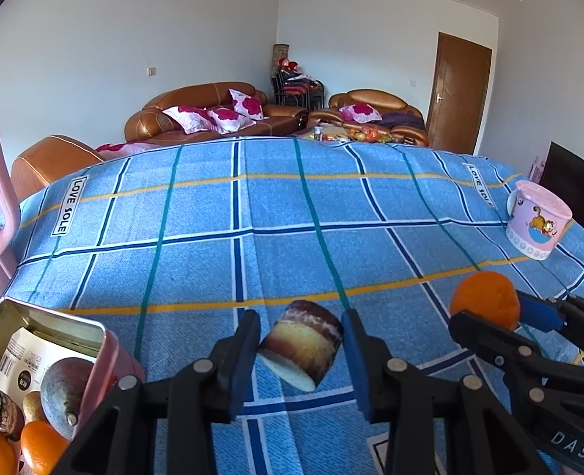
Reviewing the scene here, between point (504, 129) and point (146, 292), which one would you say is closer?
point (146, 292)

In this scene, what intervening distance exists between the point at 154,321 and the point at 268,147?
0.803ft

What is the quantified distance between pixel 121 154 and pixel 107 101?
1.248 m

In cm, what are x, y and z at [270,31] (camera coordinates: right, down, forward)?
(-37.8, -335.8, 320.4)

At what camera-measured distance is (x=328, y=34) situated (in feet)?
10.283

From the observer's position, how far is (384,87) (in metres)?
3.298

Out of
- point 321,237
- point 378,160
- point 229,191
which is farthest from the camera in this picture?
point 378,160

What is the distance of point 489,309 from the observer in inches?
3.97

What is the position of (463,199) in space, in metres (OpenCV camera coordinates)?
(0.248, -0.059, 0.314)

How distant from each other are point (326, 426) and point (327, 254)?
14.6 cm

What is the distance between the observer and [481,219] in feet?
0.997

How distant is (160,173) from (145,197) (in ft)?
0.127

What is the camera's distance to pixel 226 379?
71mm

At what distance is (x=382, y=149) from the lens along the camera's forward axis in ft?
1.120

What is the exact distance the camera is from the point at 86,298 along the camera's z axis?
170 millimetres

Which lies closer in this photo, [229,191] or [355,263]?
[355,263]

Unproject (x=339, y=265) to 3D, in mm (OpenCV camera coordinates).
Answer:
(41, 24, 218)

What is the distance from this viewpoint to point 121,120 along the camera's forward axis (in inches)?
71.80

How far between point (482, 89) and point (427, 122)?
1.170m

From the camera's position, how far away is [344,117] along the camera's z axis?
2958 millimetres

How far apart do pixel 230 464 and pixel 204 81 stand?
3339 mm

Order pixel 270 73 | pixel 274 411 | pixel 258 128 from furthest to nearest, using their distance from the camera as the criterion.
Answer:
pixel 270 73, pixel 258 128, pixel 274 411

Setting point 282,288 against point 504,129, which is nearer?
point 282,288
